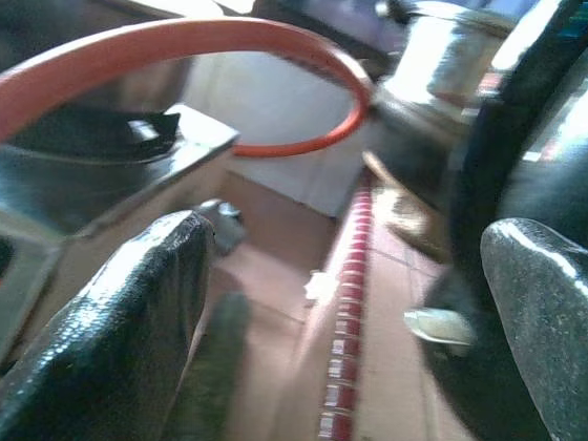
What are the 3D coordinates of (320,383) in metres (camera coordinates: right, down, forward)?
(0.015, 0.092, 0.238)

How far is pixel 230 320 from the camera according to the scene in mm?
351

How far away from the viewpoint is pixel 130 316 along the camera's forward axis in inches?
2.46

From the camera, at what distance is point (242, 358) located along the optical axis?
354mm

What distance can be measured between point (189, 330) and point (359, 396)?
15.7 centimetres

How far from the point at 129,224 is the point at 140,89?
119 mm

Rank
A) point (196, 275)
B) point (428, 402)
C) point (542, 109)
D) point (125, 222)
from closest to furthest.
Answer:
point (196, 275)
point (542, 109)
point (428, 402)
point (125, 222)

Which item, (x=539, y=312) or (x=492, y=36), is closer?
(x=539, y=312)

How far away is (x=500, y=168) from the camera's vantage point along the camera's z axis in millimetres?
177

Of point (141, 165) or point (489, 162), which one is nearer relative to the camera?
point (489, 162)

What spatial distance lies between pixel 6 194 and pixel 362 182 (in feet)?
1.286

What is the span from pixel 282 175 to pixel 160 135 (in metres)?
0.261

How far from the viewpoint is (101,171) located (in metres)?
0.334

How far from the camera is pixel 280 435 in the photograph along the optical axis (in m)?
0.269

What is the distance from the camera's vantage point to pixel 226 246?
1.432ft

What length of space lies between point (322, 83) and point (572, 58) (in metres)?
0.462

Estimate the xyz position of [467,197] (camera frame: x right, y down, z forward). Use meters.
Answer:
(0.079, -0.010, 0.188)

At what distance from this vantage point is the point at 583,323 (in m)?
0.064

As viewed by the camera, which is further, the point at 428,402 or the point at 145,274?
the point at 428,402

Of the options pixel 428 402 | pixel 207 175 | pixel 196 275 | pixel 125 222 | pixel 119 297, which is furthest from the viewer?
pixel 207 175

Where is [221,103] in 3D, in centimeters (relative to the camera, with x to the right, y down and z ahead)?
(-10.9, -17.5, 63.1)

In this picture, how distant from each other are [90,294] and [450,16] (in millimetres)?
377

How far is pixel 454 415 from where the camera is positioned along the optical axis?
0.232 m
